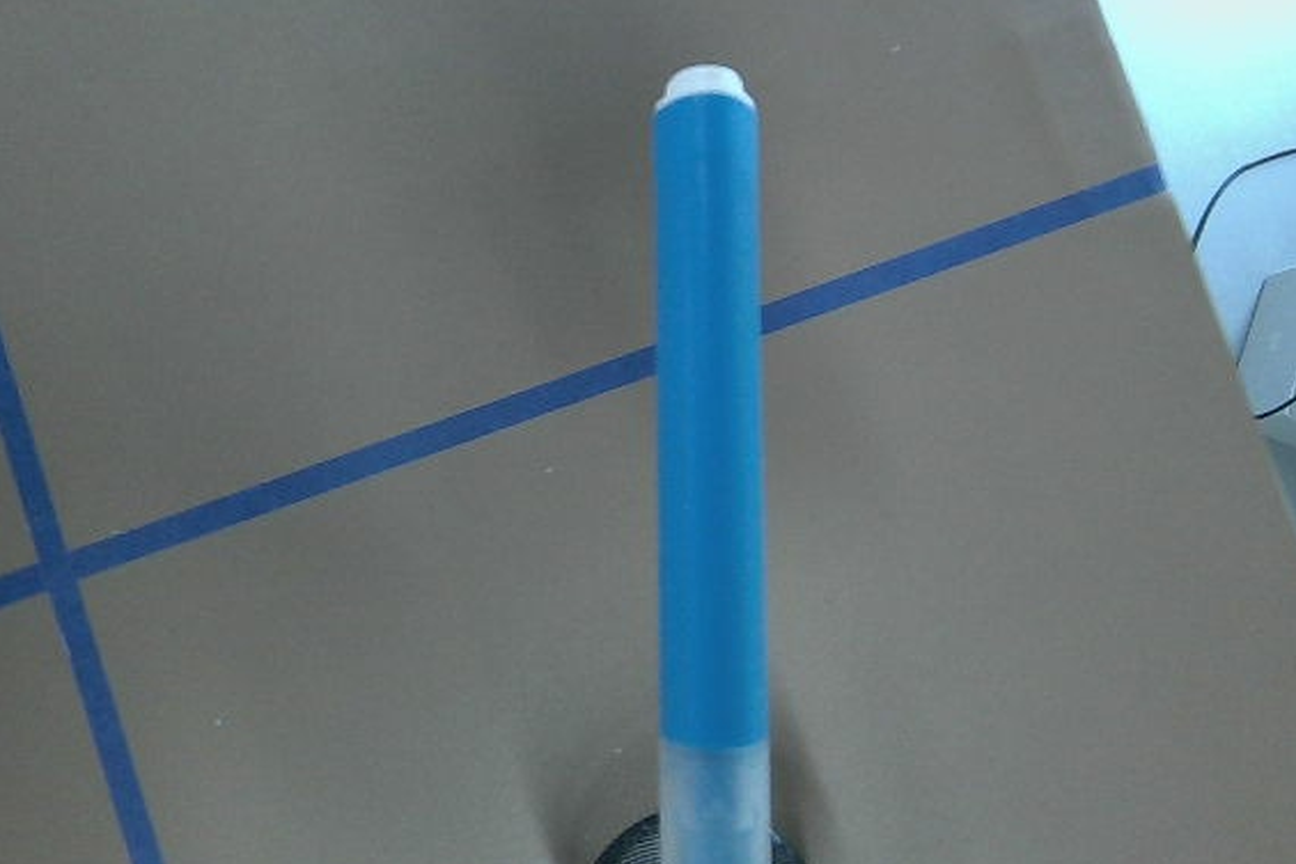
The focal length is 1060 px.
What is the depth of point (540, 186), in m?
0.384
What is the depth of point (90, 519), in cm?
37.0
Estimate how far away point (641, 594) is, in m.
0.374
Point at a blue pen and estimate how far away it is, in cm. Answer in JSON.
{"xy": [705, 127], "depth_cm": 15.3}
